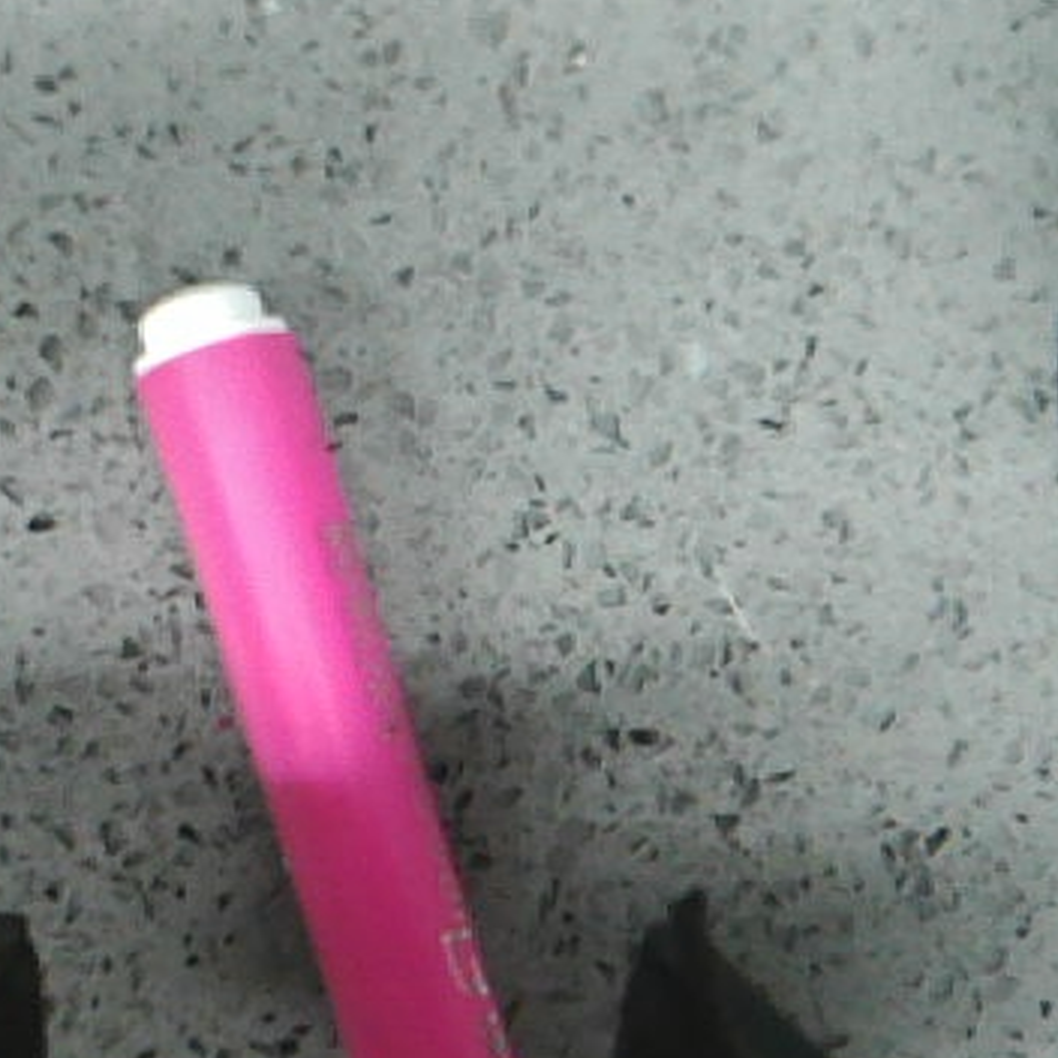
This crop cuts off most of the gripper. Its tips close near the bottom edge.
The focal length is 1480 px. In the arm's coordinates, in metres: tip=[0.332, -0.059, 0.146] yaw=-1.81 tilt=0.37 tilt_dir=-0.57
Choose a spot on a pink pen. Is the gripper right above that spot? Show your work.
Pink pen: pixel (362, 846)
Spot straight below the gripper: (305, 955)
Error right in the picture ≈ 0.003 m
Error up in the picture ≈ 0.011 m
Picture right, in the arm's axes = (cos(yaw), sin(yaw)) = (cos(-1.81), sin(-1.81)) = (-0.237, -0.972)
Picture up, in the arm's axes = (-sin(yaw), cos(yaw)) = (0.972, -0.237)
Move = error right × picture right + error up × picture up = 0.003 × (-0.237, -0.972) + 0.011 × (0.972, -0.237) = (0.010, -0.006) m
Target = tip + move = (0.332, -0.059) + (0.010, -0.006) = (0.342, -0.065) m
Distance to move = √(0.010² + (-0.006)²) = 0.012 m
Lined up (within 0.02 m)? 0.012 < 0.02, so yes
